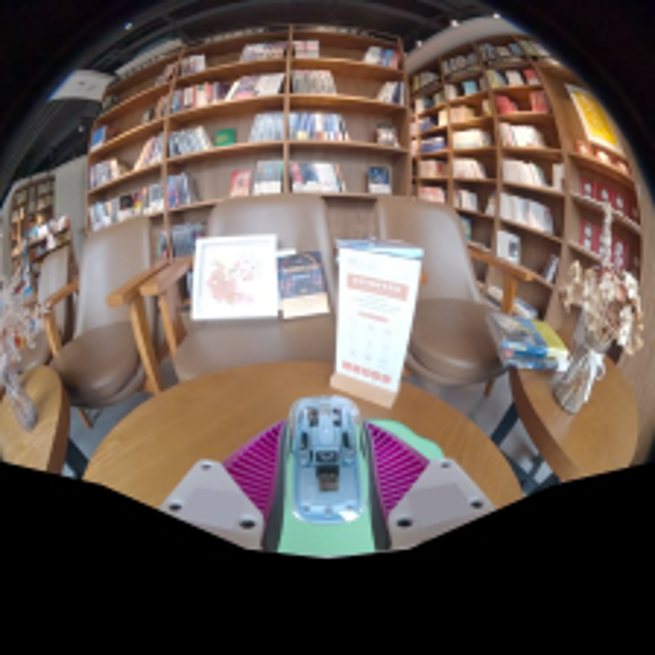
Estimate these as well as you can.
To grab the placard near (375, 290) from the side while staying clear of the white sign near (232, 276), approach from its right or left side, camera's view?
right

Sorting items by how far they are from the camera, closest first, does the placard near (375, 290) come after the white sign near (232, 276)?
no

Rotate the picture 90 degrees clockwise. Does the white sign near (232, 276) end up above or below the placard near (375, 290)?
above

